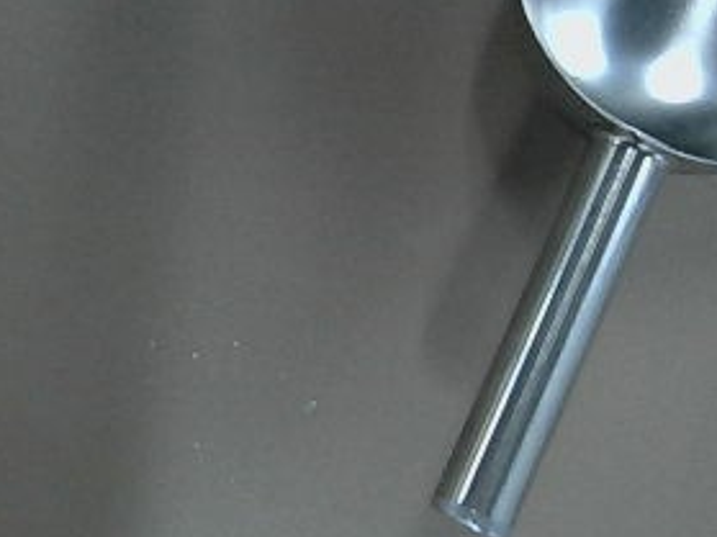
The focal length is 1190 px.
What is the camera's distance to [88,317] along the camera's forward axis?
31.1 cm

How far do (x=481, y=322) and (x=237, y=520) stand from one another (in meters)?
0.08

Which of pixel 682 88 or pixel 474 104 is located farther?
pixel 474 104

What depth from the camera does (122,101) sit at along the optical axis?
0.31 metres

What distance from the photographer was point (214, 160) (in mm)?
311

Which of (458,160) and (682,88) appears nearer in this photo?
(682,88)

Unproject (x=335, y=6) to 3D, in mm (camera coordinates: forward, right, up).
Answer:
(311, -6, 69)

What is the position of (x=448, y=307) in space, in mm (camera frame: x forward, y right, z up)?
(318, 24, -10)

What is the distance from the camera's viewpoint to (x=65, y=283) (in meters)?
0.31

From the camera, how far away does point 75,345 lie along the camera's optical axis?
0.31 m

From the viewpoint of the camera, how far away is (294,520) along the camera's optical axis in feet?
1.04

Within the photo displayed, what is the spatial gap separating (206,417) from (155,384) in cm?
1.6

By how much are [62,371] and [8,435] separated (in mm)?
22

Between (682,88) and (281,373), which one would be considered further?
(281,373)

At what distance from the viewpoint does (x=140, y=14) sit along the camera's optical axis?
1.007ft

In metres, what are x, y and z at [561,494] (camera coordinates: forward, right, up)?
(0.322, 0.053, -0.059)

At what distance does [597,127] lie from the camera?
0.27 meters

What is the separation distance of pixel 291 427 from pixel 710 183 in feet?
0.42

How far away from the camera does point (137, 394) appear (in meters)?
0.31

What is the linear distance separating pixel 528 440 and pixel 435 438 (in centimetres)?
5.6

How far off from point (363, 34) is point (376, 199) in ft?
0.14
